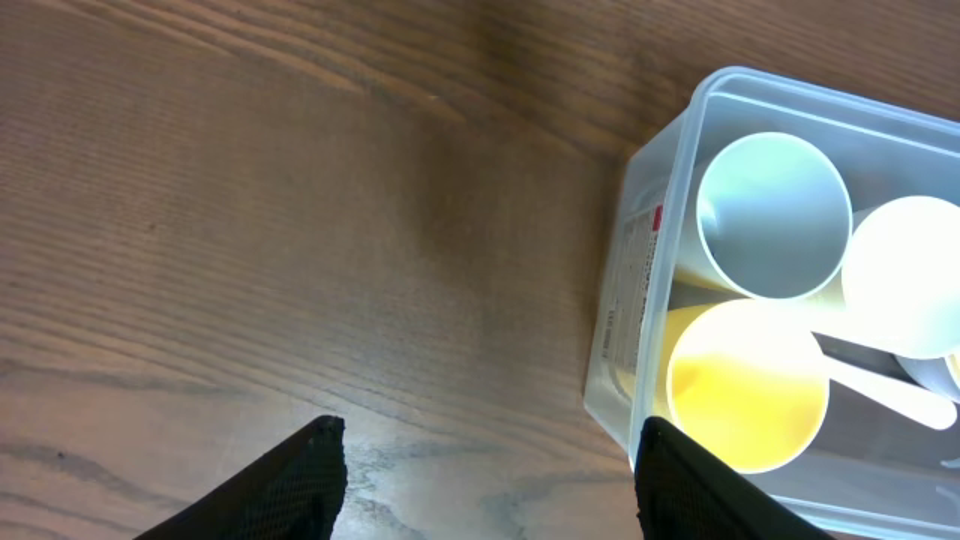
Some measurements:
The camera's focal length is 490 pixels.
Aligning the fingers with the container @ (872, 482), as seen in the wrist camera, takes a vertical move of 18.8 centimeters down.
The yellow cup @ (741, 380) lies roughly 20.8 centimeters from the fingertips.
The lateral correction needed for the container is to the right.
